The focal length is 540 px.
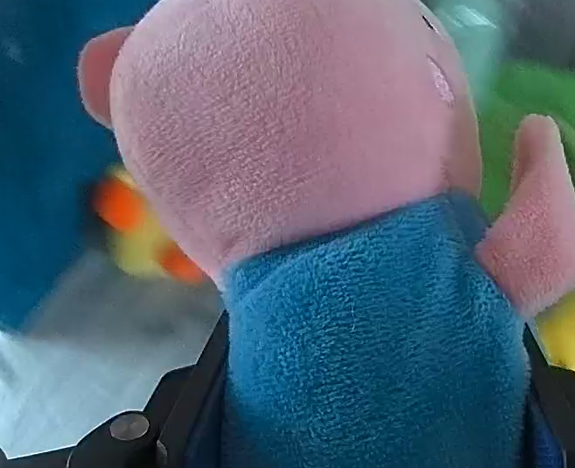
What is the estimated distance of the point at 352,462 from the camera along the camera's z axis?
0.273 ft

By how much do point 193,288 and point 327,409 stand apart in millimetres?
420

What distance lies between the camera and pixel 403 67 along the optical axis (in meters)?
0.10

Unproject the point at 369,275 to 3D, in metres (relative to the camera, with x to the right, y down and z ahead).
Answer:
(0.014, 0.007, 0.093)

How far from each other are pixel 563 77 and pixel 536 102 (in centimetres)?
4.4

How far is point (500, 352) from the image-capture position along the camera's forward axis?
0.09 meters

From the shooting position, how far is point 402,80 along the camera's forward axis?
101 millimetres

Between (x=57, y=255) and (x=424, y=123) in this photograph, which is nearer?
(x=424, y=123)

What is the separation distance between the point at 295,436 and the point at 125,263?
424 mm

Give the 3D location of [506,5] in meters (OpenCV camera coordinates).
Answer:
(0.176, -0.187, 0.386)

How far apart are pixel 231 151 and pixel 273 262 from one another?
0.02 metres

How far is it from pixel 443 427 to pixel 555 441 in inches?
0.74

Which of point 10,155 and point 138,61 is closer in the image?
point 138,61

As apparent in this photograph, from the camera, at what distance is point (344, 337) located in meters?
0.09

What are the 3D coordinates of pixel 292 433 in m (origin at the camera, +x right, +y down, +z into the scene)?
(0.000, 0.034, 0.087)

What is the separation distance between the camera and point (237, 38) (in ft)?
0.32

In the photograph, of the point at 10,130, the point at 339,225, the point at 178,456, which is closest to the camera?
the point at 178,456

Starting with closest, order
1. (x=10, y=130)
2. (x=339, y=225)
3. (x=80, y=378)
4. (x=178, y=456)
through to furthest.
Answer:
(x=178, y=456) → (x=339, y=225) → (x=10, y=130) → (x=80, y=378)

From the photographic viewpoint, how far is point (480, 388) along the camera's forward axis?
0.09 metres

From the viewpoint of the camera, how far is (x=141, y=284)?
1.652 ft

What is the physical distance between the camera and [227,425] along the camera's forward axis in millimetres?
94

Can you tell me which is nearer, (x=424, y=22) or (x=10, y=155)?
(x=424, y=22)
